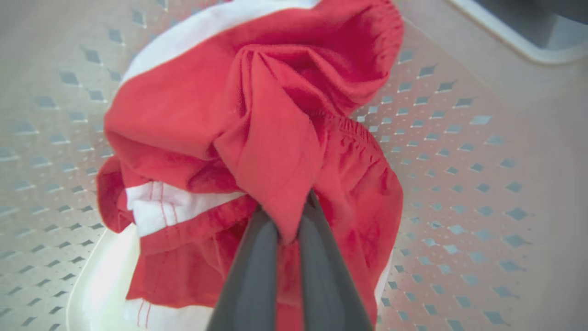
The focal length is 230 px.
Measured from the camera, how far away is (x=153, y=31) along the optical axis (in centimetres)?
10.4

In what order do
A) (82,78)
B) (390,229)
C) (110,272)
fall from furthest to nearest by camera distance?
1. (110,272)
2. (390,229)
3. (82,78)

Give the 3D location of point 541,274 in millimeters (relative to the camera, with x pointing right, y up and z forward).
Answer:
(104, -49, 88)

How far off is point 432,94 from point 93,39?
0.16 metres

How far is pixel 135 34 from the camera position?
0.10 metres

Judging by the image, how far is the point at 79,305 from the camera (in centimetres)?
15.4

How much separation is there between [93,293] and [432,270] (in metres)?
0.24

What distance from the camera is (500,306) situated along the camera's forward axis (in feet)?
0.32

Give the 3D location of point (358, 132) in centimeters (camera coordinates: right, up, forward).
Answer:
(4.4, 1.8, 15.6)

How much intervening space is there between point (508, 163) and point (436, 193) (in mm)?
45

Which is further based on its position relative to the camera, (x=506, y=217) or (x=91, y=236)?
(x=91, y=236)

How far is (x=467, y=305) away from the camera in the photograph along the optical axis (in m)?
0.11

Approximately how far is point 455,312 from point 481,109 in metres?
0.10

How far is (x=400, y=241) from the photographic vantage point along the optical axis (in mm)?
160

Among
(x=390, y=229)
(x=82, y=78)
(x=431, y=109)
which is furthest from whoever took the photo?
(x=390, y=229)

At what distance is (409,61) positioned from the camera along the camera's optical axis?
11.1 cm

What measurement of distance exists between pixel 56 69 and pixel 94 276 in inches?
6.31

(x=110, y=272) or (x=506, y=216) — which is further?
(x=110, y=272)

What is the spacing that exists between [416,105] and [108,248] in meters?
0.24

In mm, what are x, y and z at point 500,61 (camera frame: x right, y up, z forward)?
(86, 40, 89)

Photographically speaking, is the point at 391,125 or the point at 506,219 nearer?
the point at 506,219

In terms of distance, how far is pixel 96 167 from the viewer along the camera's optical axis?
0.421 feet

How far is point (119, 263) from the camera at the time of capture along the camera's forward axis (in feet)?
0.56
